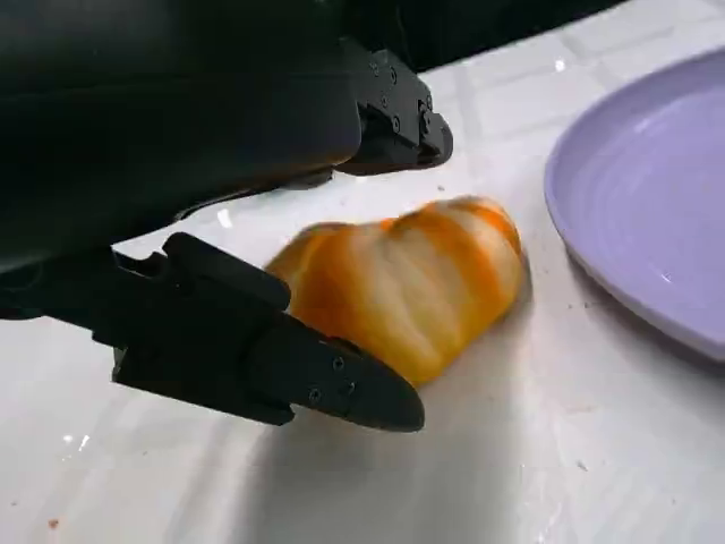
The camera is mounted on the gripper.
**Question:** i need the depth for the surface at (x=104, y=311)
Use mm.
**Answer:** Looks like 76 millimetres.

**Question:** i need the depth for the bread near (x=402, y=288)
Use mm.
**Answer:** Looks like 140 millimetres.

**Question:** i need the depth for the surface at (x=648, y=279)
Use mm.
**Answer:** Looks like 155 millimetres.

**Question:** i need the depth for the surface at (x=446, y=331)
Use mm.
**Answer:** Looks like 144 millimetres.

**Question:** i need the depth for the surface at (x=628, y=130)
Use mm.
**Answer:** Looks like 207 millimetres.

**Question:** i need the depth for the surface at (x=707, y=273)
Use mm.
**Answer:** Looks like 152 millimetres.

